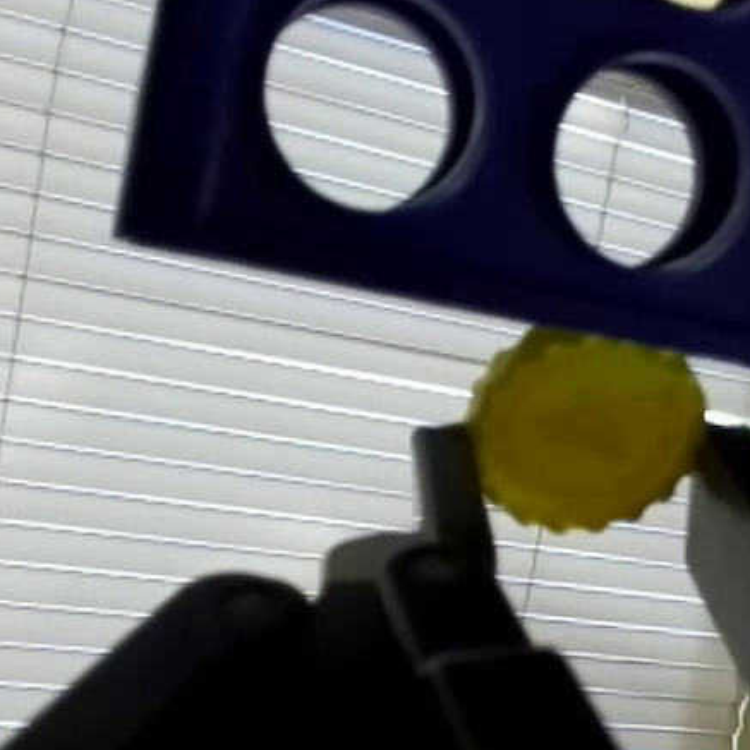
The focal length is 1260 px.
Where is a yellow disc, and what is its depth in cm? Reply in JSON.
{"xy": [591, 431], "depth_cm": 16.3}
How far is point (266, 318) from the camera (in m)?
0.70
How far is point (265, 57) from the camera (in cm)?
14.1
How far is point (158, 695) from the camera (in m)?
0.10
